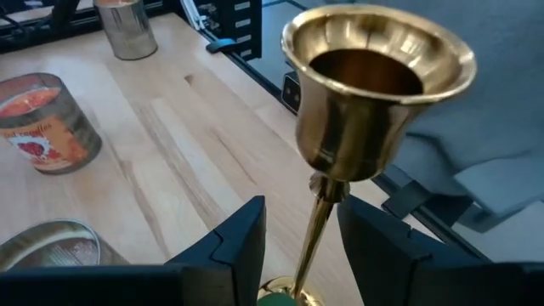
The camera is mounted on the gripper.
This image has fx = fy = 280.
Of the cup located at (379, 85) and the surface at (263, 179), the one sitting further away is the surface at (263, 179).
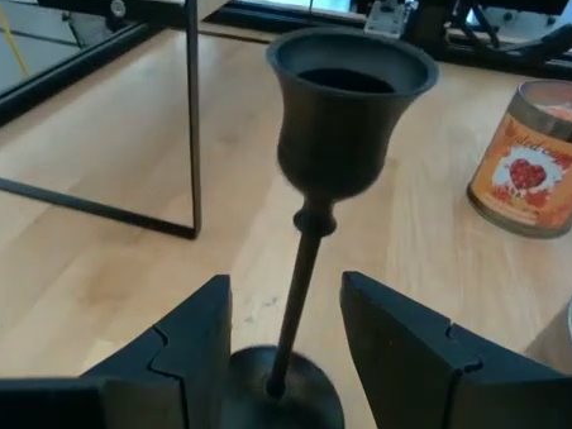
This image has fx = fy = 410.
Of the black candle stick holder located at (324, 185) and the surface at (165, 247), the one sitting further away is the surface at (165, 247).
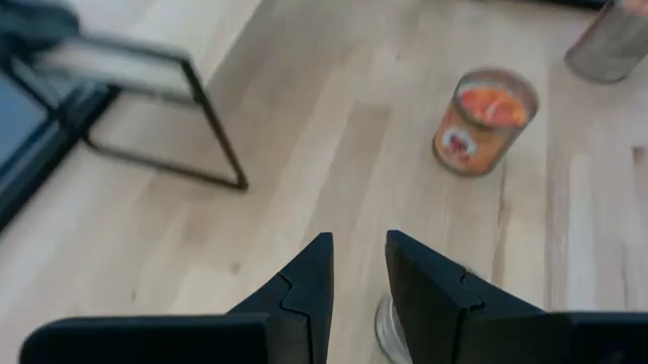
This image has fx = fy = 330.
Of the surface at (613, 110) and the surface at (69, 291), the one sitting further away is the surface at (613, 110).
